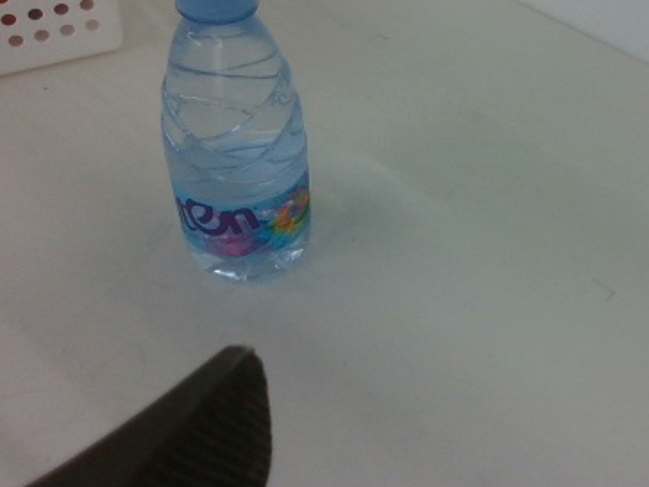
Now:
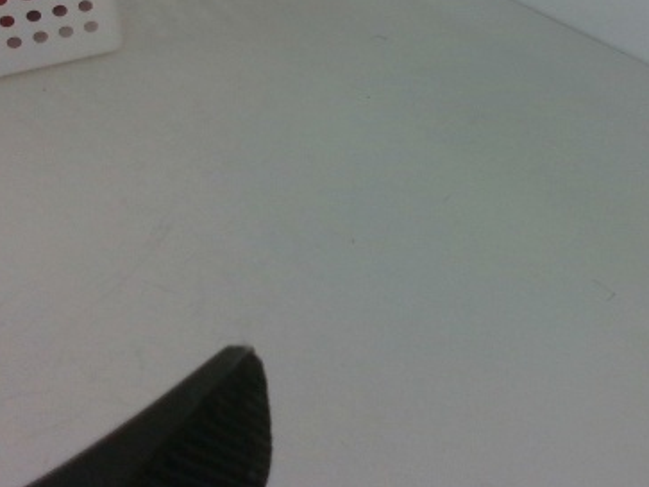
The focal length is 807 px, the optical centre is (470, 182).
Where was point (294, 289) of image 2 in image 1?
[294, 287]
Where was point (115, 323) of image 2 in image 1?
[114, 320]
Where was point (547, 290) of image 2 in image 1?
[548, 290]
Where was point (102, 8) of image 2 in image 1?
[104, 6]
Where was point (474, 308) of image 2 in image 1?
[475, 308]
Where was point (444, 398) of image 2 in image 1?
[444, 397]
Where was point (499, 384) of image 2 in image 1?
[500, 383]
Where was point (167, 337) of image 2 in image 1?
[166, 335]
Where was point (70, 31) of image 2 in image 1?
[71, 29]
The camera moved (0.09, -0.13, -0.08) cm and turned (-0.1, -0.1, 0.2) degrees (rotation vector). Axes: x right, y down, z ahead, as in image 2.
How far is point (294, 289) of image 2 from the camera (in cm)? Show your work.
In image 1: (294, 287)
Lens distortion: small
Without the rotation = (294, 287) rotated by (0.1, 0.1, -0.2) degrees = (296, 286)
Shift in y = 286 − 289 = -3 px, too small to triangulate
Depth by eye ≈ 43.3 cm
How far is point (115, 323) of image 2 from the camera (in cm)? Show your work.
In image 1: (114, 320)
Lens distortion: small
Without the rotation = (114, 320) rotated by (0.1, 0.1, -0.2) degrees = (116, 320)
Shift in y = 320 − 323 = -3 px, too small to triangulate
Depth by eye ≈ 41.1 cm
